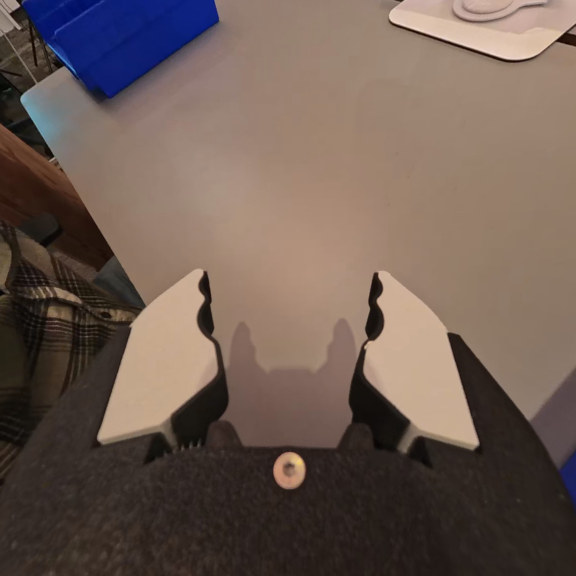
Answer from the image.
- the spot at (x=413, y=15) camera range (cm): 39.1
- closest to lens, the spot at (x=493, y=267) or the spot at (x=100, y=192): spot at (x=493, y=267)
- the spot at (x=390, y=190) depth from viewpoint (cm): 28.9
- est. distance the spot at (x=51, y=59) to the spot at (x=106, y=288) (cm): 341.6
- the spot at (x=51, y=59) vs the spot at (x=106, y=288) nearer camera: spot at (x=106, y=288)
